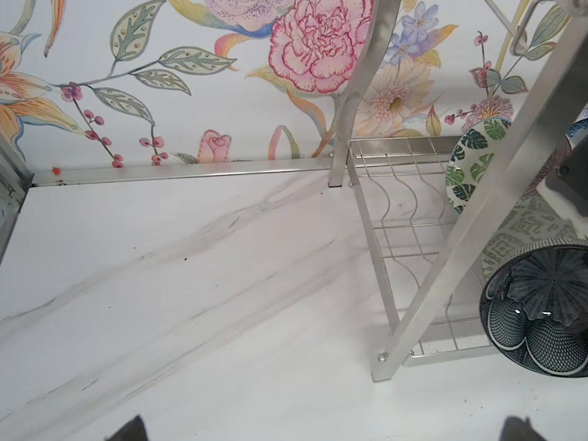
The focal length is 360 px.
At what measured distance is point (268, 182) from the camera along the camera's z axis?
53.4 cm

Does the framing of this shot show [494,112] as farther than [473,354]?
Yes

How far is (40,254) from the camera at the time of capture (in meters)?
0.456

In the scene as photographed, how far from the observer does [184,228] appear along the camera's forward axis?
1.582ft

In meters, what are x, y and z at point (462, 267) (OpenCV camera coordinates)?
(0.103, 0.027, 0.207)

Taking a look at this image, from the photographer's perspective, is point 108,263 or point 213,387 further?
point 108,263

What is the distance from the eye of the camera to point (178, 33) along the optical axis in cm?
44.2

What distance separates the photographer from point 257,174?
54.1cm

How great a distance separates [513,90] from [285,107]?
37.1 centimetres

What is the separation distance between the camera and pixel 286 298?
16.73 inches

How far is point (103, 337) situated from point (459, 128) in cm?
58.6

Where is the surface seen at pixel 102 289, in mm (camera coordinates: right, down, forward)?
(-218, 75, 429)

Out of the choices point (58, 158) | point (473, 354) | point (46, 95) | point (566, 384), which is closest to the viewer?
point (473, 354)

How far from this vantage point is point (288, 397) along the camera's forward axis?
36.0 centimetres

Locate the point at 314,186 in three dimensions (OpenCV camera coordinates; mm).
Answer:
(33, -46, 531)

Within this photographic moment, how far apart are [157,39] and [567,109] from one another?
44.0cm

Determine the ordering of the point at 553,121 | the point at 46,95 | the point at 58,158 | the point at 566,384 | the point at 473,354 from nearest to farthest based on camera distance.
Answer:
the point at 553,121
the point at 473,354
the point at 566,384
the point at 46,95
the point at 58,158

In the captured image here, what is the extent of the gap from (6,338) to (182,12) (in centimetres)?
37.9

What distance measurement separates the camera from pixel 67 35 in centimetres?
43.3

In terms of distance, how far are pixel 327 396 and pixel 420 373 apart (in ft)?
0.348

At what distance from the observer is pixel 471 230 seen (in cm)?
18.0

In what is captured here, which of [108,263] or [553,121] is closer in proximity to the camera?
[553,121]

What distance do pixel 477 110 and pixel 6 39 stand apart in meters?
0.634
